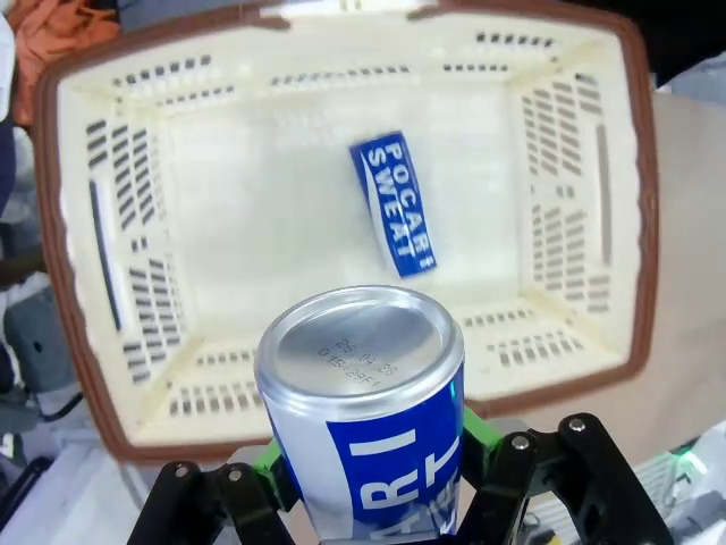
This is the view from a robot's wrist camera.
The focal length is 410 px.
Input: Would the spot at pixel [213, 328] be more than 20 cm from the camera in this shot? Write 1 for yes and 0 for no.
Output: 1
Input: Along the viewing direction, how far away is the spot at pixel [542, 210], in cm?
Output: 39.0 cm
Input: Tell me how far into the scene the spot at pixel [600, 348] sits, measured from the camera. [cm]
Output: 29.7 cm
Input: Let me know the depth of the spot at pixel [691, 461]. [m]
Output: 0.667 m
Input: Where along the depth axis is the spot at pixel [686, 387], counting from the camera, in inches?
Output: 23.0 in
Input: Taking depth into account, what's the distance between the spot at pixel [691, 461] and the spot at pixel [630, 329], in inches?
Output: 31.6 in
